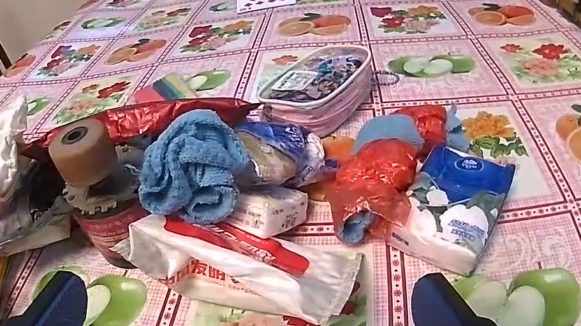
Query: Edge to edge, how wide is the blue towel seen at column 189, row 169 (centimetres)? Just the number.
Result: 4.4
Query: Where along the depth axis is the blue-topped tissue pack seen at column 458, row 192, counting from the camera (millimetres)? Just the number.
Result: 192
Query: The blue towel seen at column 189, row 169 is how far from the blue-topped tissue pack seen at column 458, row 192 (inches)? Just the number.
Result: 5.7
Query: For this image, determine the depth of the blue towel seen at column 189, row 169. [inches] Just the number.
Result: 7.4
